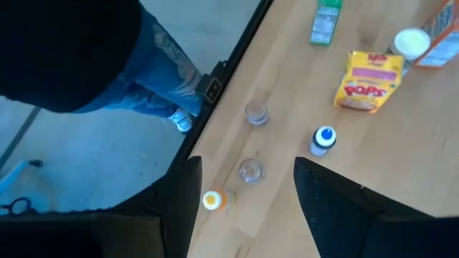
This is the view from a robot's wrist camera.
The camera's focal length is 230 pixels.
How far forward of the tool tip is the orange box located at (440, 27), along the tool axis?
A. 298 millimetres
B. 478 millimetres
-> A
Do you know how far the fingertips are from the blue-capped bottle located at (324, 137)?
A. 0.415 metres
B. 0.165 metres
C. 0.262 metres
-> C
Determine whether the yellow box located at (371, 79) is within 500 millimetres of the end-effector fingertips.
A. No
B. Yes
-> B
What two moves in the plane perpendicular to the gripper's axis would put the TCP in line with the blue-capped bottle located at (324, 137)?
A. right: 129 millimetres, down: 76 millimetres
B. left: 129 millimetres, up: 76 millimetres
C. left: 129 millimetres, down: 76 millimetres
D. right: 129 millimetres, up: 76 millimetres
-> A
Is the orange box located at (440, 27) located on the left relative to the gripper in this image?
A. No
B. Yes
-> A
